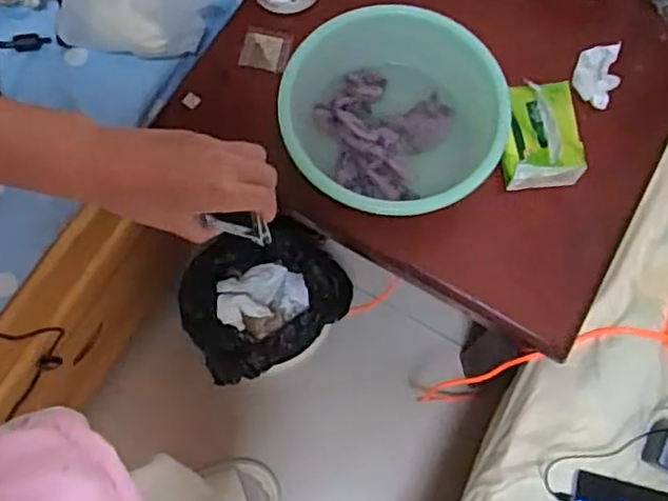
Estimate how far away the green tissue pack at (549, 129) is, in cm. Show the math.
Edges: (545, 83), (545, 187)
Real size: about 12.6 cm
Apparent size = 187 - 83 = 104 px
Focal length: about 680 px
Distance = focal length * real size / apparent size = 680 * 12.6 / 104 = 82.4 cm
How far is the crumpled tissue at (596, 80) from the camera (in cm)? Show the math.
Edges: (598, 45), (598, 109)
Real size: about 8.3 cm
Apparent size = 109 - 45 = 64 px
Distance = focal length * real size / apparent size = 680 * 8.3 / 64 = 88.2 cm
